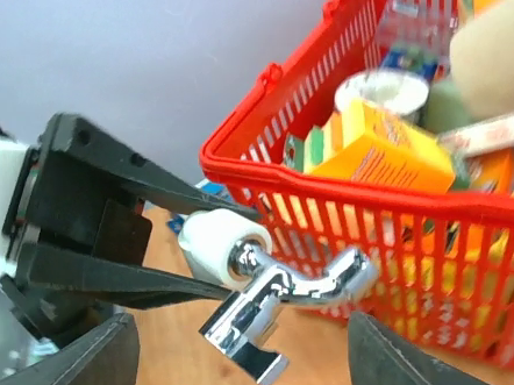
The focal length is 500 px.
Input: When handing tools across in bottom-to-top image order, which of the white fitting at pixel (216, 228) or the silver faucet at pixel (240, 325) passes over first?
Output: The silver faucet.
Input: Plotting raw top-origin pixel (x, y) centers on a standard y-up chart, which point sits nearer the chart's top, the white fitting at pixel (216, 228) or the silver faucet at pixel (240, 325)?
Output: The silver faucet.
